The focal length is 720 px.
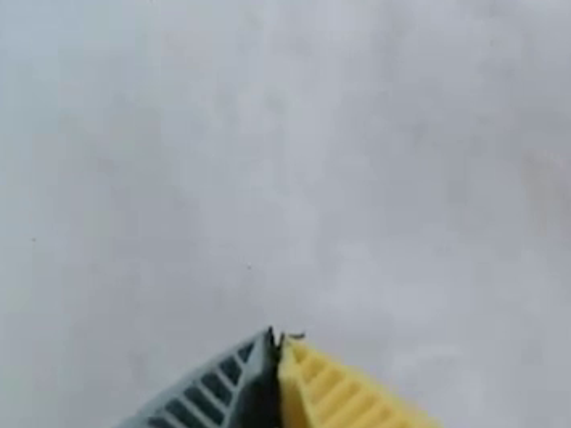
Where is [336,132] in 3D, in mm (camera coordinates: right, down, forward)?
(13, -20, 176)

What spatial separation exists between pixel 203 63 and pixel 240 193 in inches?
1.60

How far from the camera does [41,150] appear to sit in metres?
0.215

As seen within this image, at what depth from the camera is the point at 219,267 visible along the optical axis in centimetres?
18.0

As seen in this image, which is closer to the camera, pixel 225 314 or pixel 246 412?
pixel 246 412

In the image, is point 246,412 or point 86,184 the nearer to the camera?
point 246,412

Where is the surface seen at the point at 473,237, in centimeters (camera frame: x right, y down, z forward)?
(4.1, 0.5, 15.5)

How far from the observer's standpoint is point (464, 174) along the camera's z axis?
160 mm

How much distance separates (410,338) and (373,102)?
57mm

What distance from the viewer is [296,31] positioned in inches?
7.42

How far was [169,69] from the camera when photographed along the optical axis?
0.665ft

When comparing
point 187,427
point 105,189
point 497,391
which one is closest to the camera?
point 187,427

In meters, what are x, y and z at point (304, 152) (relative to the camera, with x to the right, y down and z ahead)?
(0.005, -0.015, 0.178)

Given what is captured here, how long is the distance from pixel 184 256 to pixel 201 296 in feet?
0.039

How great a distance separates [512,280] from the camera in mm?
150

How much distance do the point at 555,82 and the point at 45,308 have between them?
14.1 cm

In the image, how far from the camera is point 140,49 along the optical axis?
0.209 metres

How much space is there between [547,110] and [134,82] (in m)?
0.113

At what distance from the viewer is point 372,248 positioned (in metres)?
0.164

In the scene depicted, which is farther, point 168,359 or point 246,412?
point 168,359

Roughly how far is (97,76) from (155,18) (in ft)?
0.078

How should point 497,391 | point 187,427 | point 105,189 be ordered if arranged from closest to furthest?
point 187,427 → point 497,391 → point 105,189

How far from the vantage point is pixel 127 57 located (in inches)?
8.28
